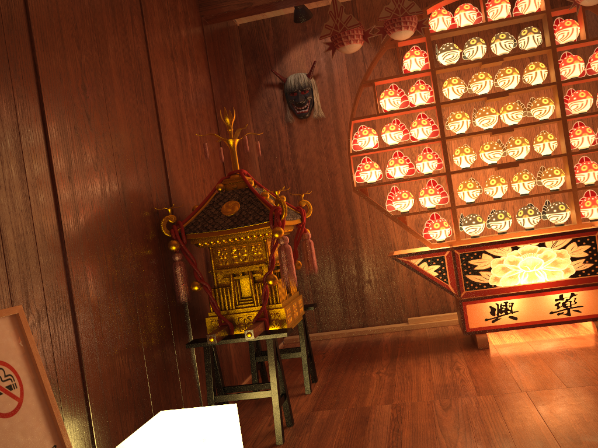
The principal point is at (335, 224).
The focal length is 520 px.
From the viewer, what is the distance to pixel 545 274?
3069 millimetres

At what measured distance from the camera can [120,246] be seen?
2.01 meters

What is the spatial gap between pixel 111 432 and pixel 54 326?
0.45m

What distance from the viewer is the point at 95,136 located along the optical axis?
1951 mm

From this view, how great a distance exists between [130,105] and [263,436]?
5.09 feet

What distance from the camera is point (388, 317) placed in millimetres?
3966

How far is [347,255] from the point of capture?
4.00 meters

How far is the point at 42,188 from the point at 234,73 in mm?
2391

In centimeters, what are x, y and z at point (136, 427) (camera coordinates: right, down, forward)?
(-74, 76, 194)

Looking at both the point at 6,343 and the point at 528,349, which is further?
the point at 528,349

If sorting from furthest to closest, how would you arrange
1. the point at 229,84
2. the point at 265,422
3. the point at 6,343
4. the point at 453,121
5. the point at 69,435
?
the point at 229,84 > the point at 453,121 > the point at 265,422 > the point at 69,435 > the point at 6,343

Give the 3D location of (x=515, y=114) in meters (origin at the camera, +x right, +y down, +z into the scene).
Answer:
(1.12, -0.68, 3.19)

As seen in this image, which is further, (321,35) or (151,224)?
(321,35)

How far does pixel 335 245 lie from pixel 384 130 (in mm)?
1084

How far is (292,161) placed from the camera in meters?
4.04

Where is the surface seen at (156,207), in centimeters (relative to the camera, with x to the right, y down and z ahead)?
(-81, -8, 233)

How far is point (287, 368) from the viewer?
328 centimetres

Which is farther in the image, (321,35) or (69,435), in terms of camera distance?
(321,35)

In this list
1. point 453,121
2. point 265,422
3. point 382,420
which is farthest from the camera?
point 453,121

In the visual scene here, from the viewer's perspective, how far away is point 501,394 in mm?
2323

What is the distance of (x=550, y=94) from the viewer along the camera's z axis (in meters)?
3.75

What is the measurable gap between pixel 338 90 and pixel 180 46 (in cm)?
141

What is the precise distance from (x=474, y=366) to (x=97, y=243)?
6.47ft
